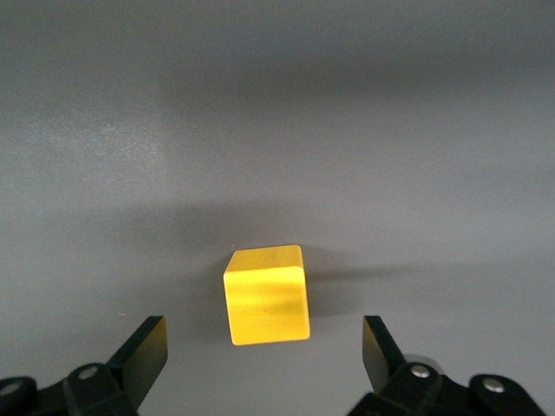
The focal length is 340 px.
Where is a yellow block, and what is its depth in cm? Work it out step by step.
Position in the image: (264, 283)
Edges: (226, 299), (306, 291)
Apparent size = √((306 - 226)² + (299 - 291)²) = 80 px
Actual size ≈ 4.6 cm
Distance = focal length · actual size / apparent size = 340 · 4.6 / 80 = 19.5 cm
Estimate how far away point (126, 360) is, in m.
0.116
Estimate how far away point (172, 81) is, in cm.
22.8
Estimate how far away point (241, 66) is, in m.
0.226
